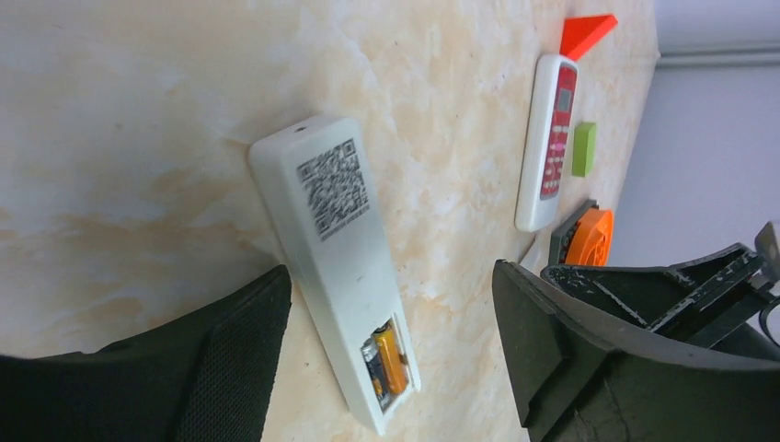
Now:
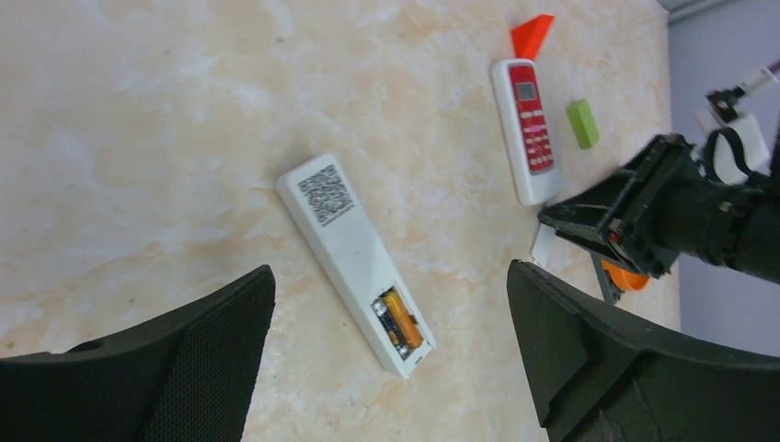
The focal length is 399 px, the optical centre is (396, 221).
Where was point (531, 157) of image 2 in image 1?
[546, 178]
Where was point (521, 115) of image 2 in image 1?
[553, 128]
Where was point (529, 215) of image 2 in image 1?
[516, 239]
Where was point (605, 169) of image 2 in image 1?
[579, 201]
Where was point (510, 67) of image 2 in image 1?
[561, 67]
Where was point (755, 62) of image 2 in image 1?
[711, 133]
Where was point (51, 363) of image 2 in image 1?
on the gripper
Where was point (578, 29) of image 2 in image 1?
[608, 43]
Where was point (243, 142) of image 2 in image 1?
[229, 53]
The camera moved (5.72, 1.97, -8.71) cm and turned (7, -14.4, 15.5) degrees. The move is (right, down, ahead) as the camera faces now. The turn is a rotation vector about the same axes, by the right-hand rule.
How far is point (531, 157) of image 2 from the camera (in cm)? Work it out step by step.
Same point in image 1: (546, 178)
Lens distortion: small
Without the rotation = (546, 178) rotated by (-7, 14.4, -15.5) degrees = (658, 166)
Parallax in x = 658 - 531 = 127 px
Pixels from centre = 658 - 396 = 262 px
Depth = (focal length * move right - pixels from centre * move ahead) / parallax = (399 * 5.72 - 262 * (-8.71)) / 127 = (2282.28 - (-2282.02)) / 127 = 4564.3 / 127 = 35.9 cm
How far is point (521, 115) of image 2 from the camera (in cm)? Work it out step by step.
Same point in image 1: (553, 128)
Lens distortion: small
Without the rotation = (553, 128) rotated by (-7, 14.4, -15.5) degrees = (647, 112)
Parallax in x = 647 - 521 = 126 px
Pixels from centre = 647 - 396 = 251 px
Depth = (focal length * move right - pixels from centre * move ahead) / parallax = (399 * 5.72 - 251 * (-8.71)) / 126 = (2282.28 - (-2186.21)) / 126 = 4468.49 / 126 = 35.5 cm
